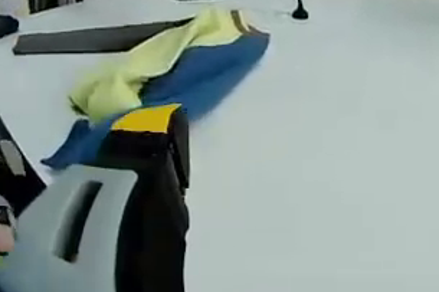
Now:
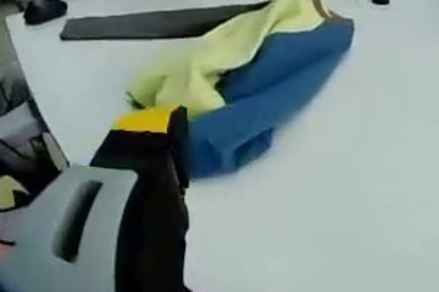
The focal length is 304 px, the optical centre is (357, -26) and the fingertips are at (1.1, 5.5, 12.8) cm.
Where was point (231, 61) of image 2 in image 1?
[151, 70]
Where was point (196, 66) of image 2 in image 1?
[120, 74]
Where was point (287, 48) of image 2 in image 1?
[200, 60]
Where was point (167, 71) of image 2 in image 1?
[98, 78]
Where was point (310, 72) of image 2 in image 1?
[215, 82]
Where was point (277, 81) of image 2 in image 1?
[186, 90]
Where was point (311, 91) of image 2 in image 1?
[215, 100]
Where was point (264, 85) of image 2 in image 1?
[177, 91]
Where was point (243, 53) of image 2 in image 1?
[164, 65]
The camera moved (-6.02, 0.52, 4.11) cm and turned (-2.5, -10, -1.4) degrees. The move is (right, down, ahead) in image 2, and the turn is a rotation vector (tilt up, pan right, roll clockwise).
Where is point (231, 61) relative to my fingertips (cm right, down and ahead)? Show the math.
Same point in image 1: (151, 70)
Lens distortion: too large to triangulate
Estimated depth ~ 29.0 cm
Right of the camera ~ -13.2 cm
Down from the camera ~ 9.1 cm
From the fingertips = (right, down, depth) - fingertips = (-13.2, 9.1, 29.0) - (1.1, 5.5, 12.8) = (-14.3, 3.6, 16.2) cm
Between the fingers? no
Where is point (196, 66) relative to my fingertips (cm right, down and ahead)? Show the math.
Same point in image 1: (120, 74)
Lens distortion: too large to triangulate
Estimated depth ~ 22.7 cm
Right of the camera ~ -13.8 cm
Down from the camera ~ 8.0 cm
From the fingertips = (right, down, depth) - fingertips = (-13.8, 8.0, 22.7) - (1.1, 5.5, 12.8) = (-14.9, 2.5, 9.9) cm
Between the fingers? no
